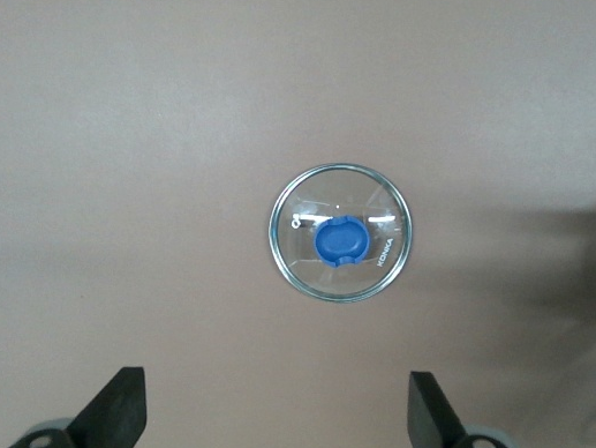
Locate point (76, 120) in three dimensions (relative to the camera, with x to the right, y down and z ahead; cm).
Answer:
(-27.3, -12.7, 55.4)

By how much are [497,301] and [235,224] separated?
34.0cm

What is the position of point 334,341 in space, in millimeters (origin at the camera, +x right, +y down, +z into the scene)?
(48, 150, 572)

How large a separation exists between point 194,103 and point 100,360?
361 mm

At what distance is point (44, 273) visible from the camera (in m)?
0.586

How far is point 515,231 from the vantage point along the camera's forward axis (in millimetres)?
537

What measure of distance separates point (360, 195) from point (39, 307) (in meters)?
0.445

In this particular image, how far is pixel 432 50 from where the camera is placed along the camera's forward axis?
514mm

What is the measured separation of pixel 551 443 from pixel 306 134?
1.678 feet

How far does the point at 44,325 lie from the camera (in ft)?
1.957

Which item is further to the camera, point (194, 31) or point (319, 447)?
point (319, 447)

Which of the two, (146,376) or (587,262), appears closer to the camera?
(587,262)

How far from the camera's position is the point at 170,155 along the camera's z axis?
0.552m

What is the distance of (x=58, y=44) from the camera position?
542 millimetres

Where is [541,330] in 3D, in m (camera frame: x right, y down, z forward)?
(0.306, 0.134, 0.552)

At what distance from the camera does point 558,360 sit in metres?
0.556

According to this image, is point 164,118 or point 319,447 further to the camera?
point 319,447

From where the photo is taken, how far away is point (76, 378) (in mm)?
605

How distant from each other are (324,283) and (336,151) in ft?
0.537

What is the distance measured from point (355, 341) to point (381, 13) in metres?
0.397

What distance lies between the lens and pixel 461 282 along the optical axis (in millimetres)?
550
